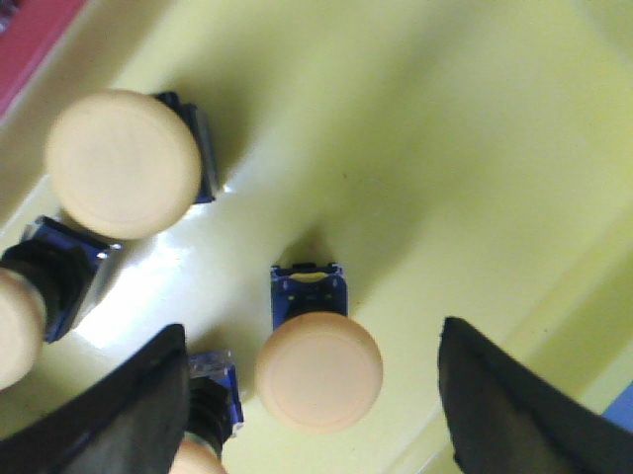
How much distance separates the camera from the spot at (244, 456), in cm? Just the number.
23
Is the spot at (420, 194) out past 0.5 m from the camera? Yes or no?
No
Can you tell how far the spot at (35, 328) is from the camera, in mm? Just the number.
138
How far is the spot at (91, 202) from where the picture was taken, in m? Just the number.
0.13
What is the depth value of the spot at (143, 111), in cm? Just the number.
12
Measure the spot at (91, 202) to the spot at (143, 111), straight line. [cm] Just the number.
3
